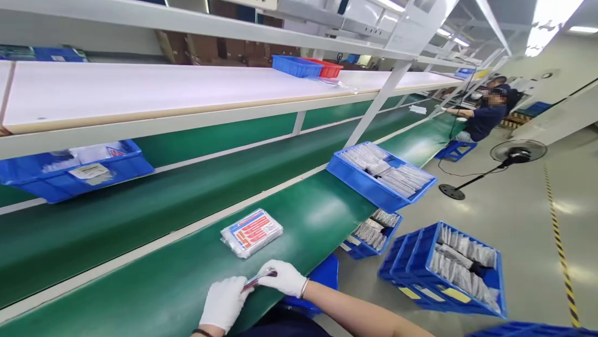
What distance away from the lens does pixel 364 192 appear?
3.002 ft

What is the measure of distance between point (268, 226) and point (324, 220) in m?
0.292

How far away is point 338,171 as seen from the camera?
97.7 cm

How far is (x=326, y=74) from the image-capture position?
0.748 metres

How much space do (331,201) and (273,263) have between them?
49.5 centimetres

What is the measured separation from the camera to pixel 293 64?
65.8 centimetres

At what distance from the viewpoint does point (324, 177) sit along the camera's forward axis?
1022mm

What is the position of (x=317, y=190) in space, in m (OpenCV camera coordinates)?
(0.098, 0.153, 0.928)

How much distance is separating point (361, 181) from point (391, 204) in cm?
18.9

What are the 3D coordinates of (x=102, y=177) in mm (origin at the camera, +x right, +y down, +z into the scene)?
(-791, 48, 674)

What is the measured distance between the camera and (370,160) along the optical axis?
0.965 m

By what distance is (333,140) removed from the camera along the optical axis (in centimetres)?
155.1

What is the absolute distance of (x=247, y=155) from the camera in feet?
3.470

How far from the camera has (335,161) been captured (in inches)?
38.04

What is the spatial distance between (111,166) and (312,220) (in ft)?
2.907

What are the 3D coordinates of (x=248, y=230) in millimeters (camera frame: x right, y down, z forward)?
(-175, 283, 605)

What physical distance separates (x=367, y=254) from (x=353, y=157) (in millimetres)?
937
